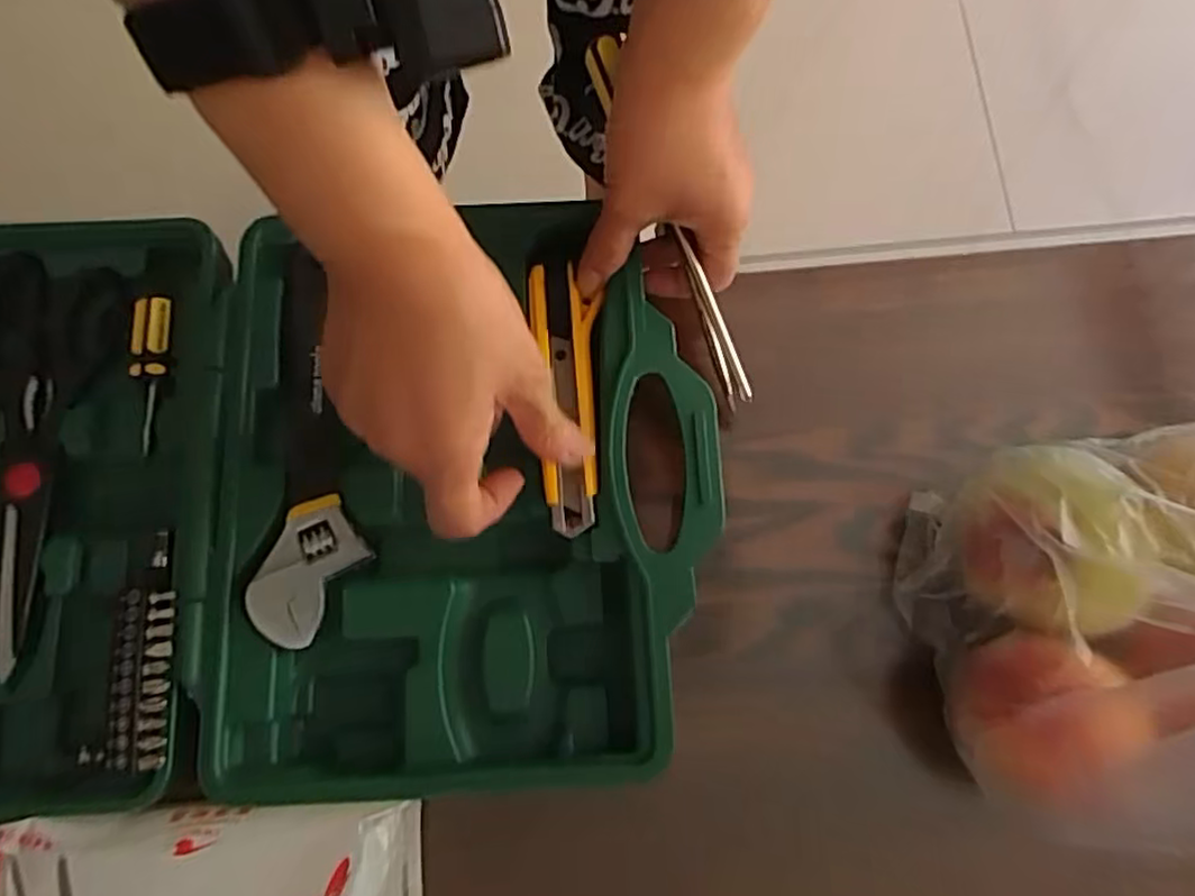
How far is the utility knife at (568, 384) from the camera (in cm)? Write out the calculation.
Opposite edges: (565, 264), (563, 537)
Actual size across the view ≈ 13.3 cm
Size in pixels = √((565 − 563)² + (537 − 264)²) = 273 px
Focal length ≈ 740 px
Distance from the camera = focal length × actual size ÷ size in pixels = 740 × 13.3 ÷ 273 = 36.1 cm
